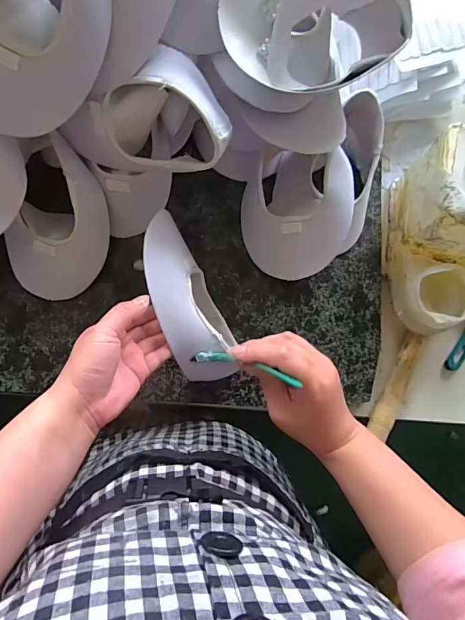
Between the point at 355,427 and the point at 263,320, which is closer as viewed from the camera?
the point at 355,427

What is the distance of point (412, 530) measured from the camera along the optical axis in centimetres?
32.9

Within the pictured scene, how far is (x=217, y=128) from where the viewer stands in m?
0.353

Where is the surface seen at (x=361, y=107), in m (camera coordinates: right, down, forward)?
(0.153, -0.242, 0.501)

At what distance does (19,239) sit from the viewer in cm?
44.0

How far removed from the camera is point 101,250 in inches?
17.91

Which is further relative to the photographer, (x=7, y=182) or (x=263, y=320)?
(x=263, y=320)

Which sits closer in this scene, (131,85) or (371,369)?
(131,85)

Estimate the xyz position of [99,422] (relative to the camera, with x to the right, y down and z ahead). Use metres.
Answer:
(-0.114, 0.096, 0.332)

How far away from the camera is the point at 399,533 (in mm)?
334

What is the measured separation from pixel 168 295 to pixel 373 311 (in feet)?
0.893

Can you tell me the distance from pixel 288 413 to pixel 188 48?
0.342m

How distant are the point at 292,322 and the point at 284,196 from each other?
0.520 ft

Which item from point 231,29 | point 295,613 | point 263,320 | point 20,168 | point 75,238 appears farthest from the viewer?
point 263,320

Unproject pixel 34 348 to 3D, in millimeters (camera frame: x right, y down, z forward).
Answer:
(-237, 46, 456)

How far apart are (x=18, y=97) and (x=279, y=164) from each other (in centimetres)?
29.9

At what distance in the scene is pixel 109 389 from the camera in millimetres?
340

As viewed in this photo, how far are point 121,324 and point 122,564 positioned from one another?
197mm

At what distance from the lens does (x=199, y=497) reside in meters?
0.276

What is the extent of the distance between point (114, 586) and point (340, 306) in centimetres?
40.7

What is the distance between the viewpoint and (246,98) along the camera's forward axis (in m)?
0.384

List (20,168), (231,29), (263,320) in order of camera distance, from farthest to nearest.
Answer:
1. (263,320)
2. (20,168)
3. (231,29)

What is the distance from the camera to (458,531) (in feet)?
1.077
